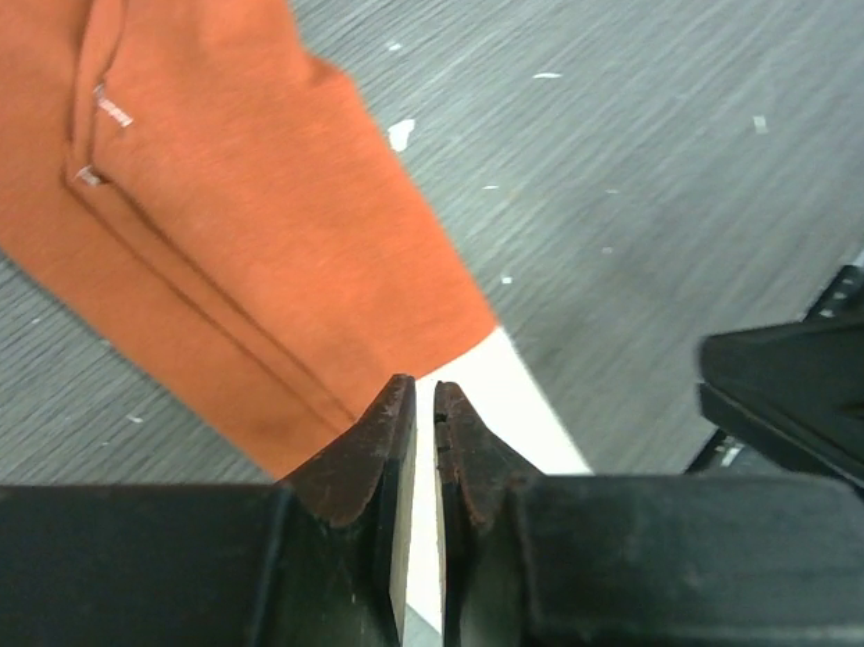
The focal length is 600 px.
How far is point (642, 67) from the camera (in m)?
0.239
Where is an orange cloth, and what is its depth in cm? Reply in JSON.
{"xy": [118, 113], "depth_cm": 14.6}
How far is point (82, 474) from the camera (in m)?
0.158
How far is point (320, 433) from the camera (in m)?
0.184
